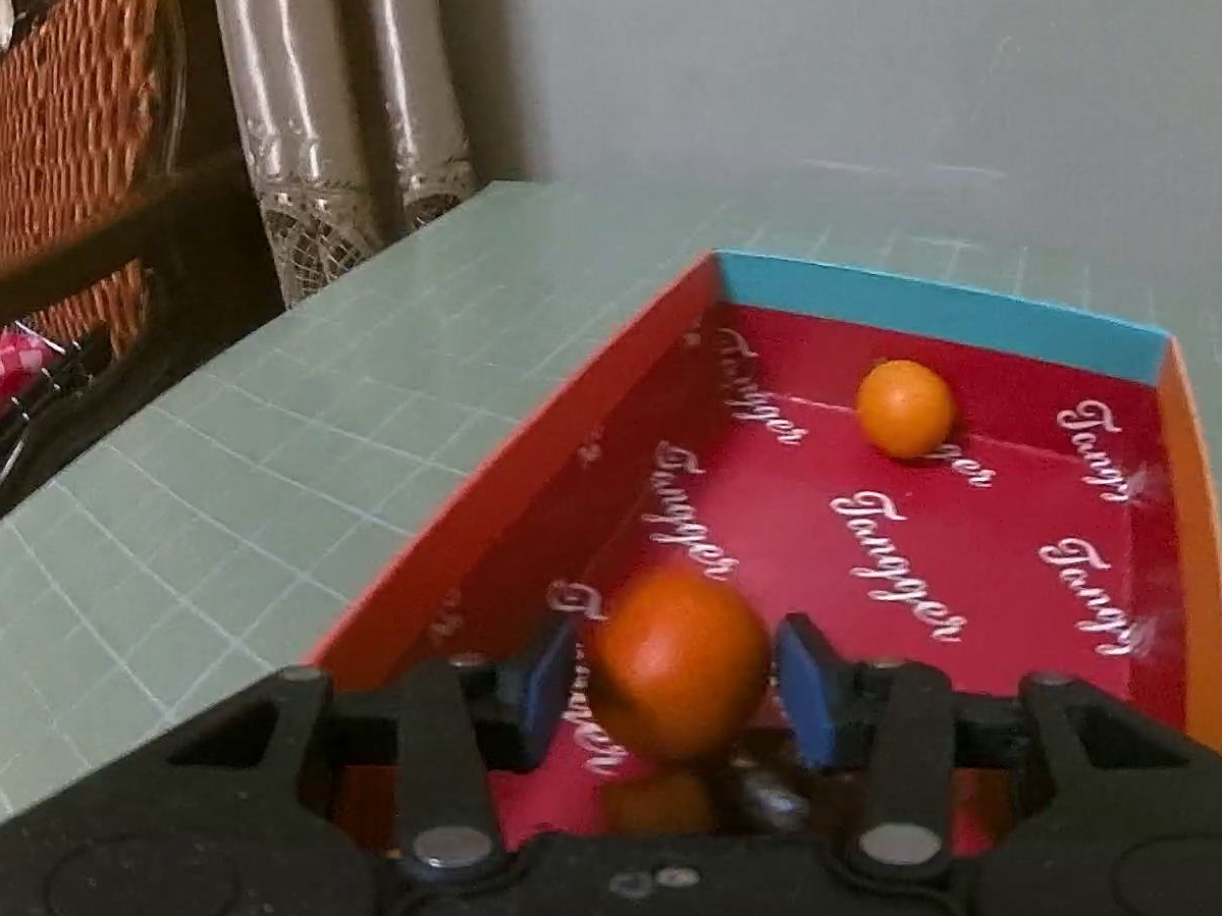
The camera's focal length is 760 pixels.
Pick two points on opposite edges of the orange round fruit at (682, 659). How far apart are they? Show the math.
Real span ~ 3.5 cm
Opposite edges: (632, 750), (724, 584)
Span in the image = sqrt((724 - 632)**2 + (750 - 584)**2) = 190 px
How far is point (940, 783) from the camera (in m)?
0.07
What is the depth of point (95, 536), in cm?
24.5
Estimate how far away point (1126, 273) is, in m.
0.37
